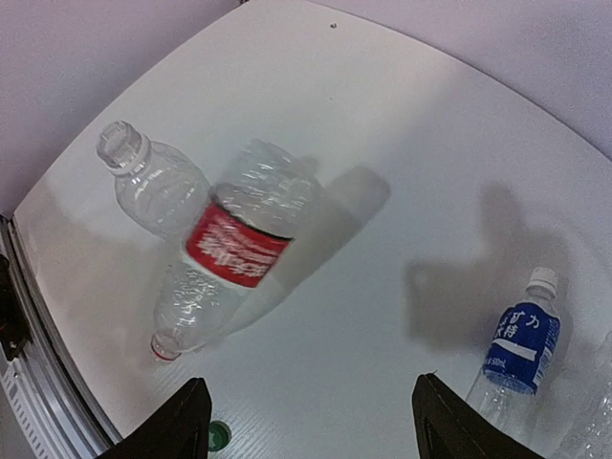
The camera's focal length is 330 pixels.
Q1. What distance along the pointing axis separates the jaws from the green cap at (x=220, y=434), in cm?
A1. 9.6 centimeters

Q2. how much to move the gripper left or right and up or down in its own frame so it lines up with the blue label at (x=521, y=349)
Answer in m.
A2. right: 0.177 meters / down: 0.096 meters

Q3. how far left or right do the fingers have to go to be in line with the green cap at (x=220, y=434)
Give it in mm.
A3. left: 86 millimeters

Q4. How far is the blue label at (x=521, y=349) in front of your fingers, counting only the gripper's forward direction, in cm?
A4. 9.3 centimeters

